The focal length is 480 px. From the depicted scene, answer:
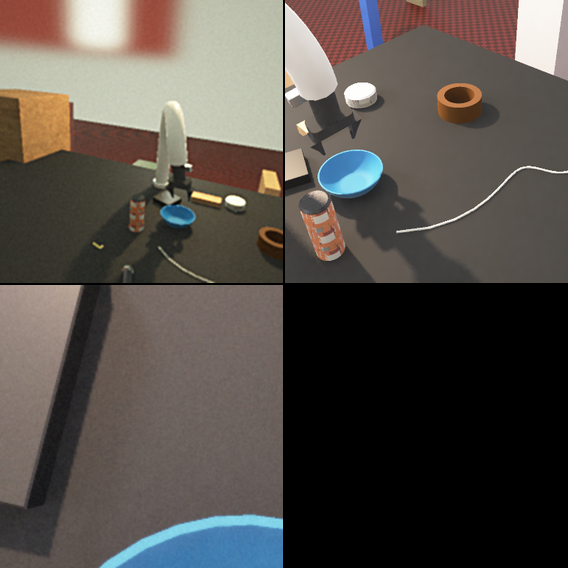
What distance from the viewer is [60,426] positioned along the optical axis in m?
0.188

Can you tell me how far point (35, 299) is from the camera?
174 millimetres

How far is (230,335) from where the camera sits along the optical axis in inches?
7.68

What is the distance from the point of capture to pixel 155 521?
189 mm
